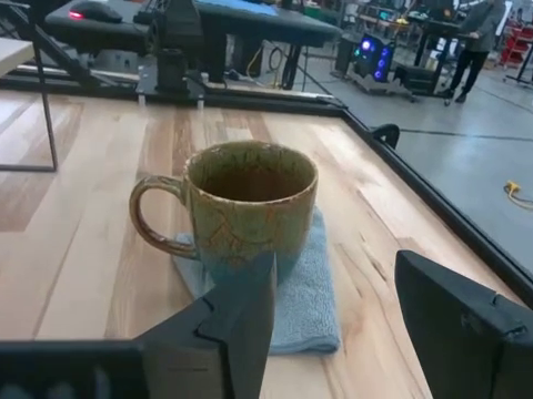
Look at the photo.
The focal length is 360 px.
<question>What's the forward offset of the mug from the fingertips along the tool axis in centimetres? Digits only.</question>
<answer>21.7</answer>
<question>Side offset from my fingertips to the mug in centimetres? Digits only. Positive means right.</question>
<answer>-6.1</answer>
